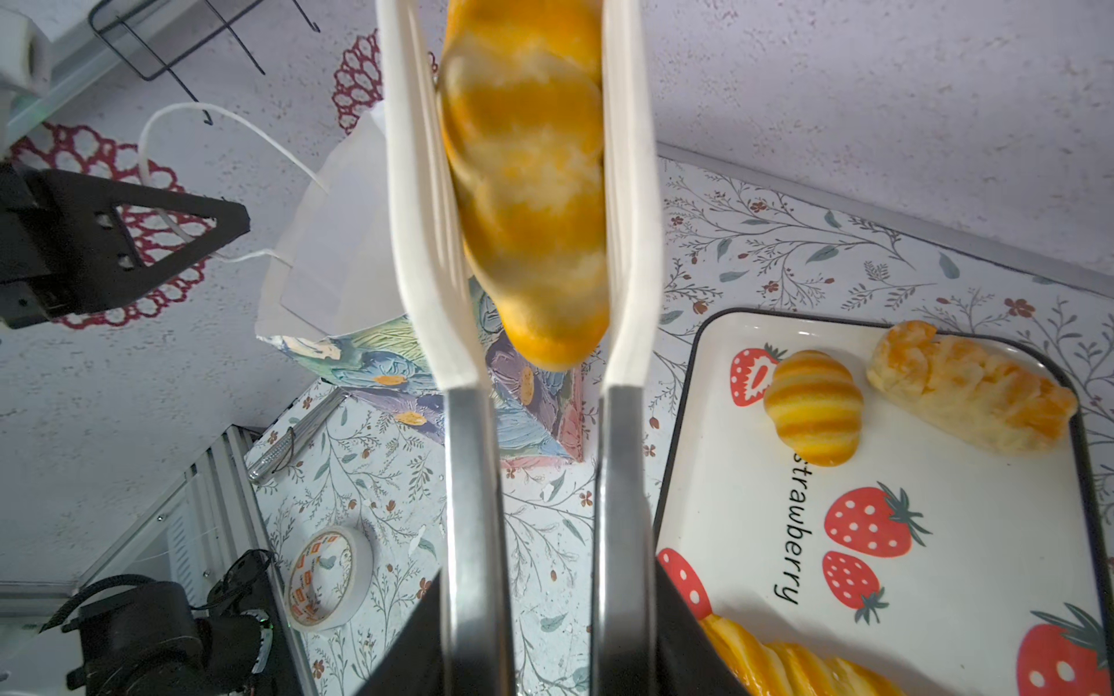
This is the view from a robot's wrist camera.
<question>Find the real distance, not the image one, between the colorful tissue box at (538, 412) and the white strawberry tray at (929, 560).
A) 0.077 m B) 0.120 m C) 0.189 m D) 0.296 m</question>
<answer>D</answer>
